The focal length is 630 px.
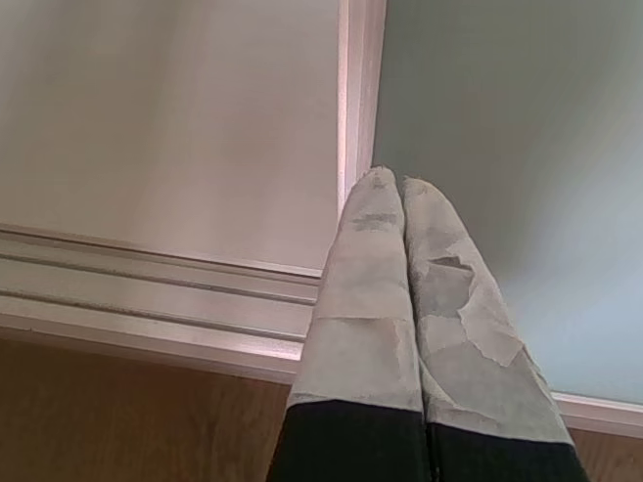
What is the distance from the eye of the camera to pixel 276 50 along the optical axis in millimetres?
691

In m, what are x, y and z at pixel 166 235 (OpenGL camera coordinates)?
(-0.147, 0.006, -0.605)

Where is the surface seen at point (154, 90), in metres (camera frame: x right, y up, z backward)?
(-0.177, 0.161, -0.668)

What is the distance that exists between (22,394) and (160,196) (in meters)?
0.231

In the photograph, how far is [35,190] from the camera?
624 mm

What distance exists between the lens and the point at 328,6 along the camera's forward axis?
706 mm

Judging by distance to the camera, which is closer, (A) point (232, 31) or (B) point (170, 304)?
(B) point (170, 304)

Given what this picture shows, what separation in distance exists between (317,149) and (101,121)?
227mm

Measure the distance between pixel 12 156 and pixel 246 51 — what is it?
26.7 centimetres

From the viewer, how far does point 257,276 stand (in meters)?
0.592

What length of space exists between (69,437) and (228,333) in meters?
0.181

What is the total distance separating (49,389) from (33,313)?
81 mm

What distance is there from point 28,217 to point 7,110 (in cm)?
13.1

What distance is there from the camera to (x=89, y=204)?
61.8 cm

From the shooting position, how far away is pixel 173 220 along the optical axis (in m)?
0.611

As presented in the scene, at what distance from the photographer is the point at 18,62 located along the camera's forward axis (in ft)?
2.247

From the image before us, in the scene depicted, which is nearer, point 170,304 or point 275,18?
point 170,304

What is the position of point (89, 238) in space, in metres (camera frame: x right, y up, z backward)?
(-0.222, 0.003, -0.606)

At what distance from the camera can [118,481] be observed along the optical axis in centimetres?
57.6

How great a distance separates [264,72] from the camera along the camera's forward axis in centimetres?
67.8

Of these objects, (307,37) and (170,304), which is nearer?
(170,304)
